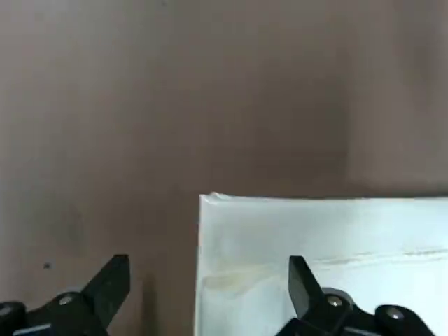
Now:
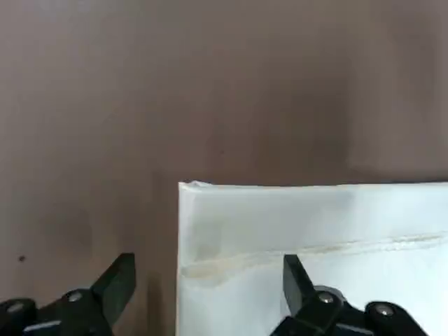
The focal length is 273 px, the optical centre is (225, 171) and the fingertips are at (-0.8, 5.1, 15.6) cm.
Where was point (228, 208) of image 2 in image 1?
[244, 220]
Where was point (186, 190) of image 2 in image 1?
[207, 202]
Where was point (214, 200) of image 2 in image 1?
[231, 212]
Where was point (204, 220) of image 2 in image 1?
[222, 231]
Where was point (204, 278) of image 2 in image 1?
[223, 287]
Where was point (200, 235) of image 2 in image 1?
[219, 246]
